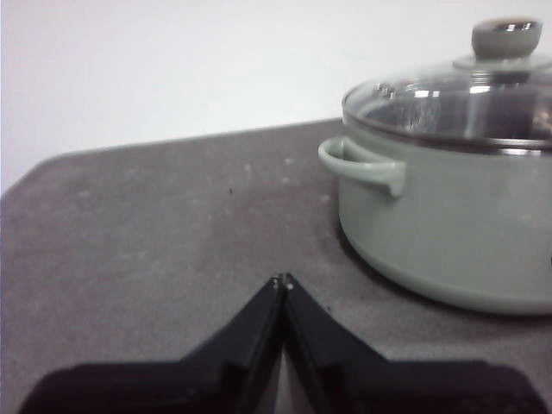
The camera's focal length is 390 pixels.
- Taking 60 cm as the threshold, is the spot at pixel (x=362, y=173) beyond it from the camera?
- Nope.
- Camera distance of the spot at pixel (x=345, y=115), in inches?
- Somewhere near 12.4 in.
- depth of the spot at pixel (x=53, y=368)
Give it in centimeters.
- The camera is 28.6 cm from the spot at pixel (x=53, y=368).
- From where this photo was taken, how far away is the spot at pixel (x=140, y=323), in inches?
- Close to 12.6 in.
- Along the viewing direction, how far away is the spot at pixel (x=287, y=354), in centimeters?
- Maybe 11.6 cm.
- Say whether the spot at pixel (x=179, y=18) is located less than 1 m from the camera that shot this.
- Yep.
